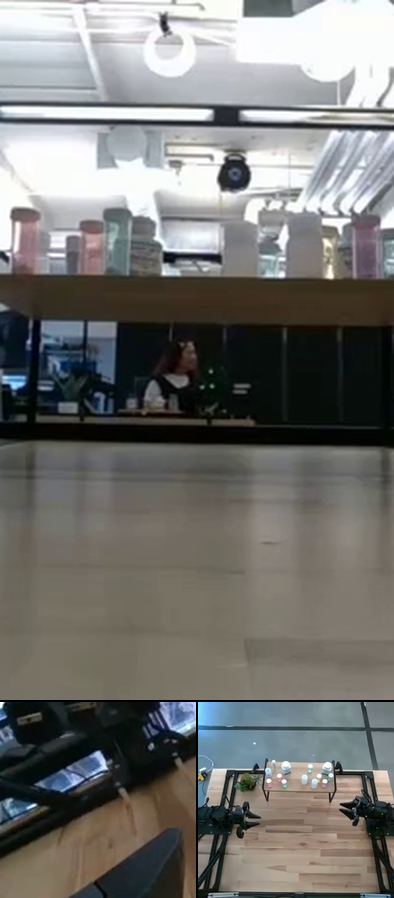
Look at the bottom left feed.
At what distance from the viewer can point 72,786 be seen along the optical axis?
927 millimetres

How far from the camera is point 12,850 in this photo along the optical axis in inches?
31.48

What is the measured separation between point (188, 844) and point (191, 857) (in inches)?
1.23

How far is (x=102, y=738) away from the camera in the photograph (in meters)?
0.78

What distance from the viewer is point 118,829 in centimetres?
63.5

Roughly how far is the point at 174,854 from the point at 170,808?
1.707ft

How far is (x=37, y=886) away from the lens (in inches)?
24.37

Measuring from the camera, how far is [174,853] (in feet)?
0.29

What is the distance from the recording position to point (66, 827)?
0.76 meters

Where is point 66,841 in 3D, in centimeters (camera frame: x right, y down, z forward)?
(-4.2, 6.3, 70.2)

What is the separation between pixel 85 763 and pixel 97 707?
43.8 cm

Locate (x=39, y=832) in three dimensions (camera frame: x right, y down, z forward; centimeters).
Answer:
(-9.2, 5.4, 79.3)

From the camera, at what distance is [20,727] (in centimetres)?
58.8

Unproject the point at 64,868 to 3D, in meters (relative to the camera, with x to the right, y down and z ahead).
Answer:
(-0.040, 0.091, 0.623)

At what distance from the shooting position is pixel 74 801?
0.77m

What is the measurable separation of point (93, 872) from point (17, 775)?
57.1 centimetres
